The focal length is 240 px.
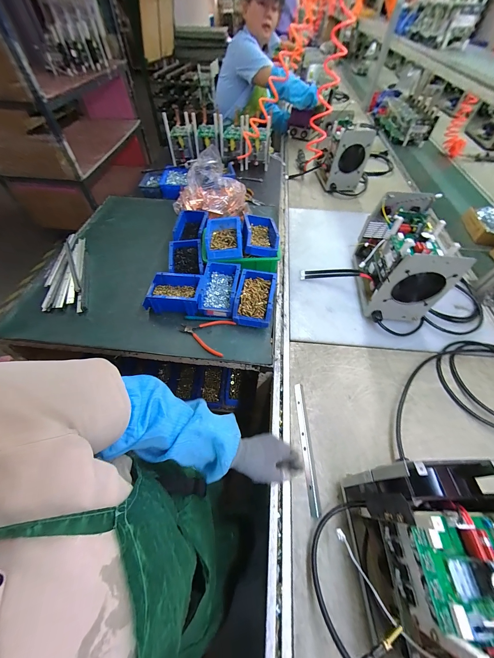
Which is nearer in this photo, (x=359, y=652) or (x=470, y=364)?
(x=359, y=652)

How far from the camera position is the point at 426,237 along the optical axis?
59.1cm

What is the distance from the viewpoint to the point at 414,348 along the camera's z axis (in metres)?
0.656

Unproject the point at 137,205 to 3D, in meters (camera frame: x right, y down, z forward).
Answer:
(-0.485, -0.549, 1.049)

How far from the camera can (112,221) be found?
3.302 ft

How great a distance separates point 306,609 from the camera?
0.370 metres

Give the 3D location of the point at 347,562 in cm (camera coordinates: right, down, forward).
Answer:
(17.4, 40.3, 40.9)

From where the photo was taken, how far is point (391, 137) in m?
1.490

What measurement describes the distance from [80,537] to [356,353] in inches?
25.11

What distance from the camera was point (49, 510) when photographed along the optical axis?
15.8cm

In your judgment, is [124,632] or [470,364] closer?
[124,632]

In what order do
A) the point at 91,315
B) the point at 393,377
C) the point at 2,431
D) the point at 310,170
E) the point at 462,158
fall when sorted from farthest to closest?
1. the point at 462,158
2. the point at 310,170
3. the point at 91,315
4. the point at 393,377
5. the point at 2,431

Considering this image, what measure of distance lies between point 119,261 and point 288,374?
0.680m

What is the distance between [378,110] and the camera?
162.4 cm

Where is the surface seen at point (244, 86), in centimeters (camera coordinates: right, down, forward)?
(-1.5, -135.1, 132.1)

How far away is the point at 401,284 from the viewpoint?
0.578 meters

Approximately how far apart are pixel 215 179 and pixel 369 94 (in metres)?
1.922

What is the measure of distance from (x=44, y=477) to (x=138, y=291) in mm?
656

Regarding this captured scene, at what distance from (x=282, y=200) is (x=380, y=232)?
0.528 m

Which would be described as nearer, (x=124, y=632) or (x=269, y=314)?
(x=124, y=632)

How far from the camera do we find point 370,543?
405 mm

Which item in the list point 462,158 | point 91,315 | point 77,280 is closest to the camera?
point 91,315

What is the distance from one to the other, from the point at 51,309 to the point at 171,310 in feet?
1.133
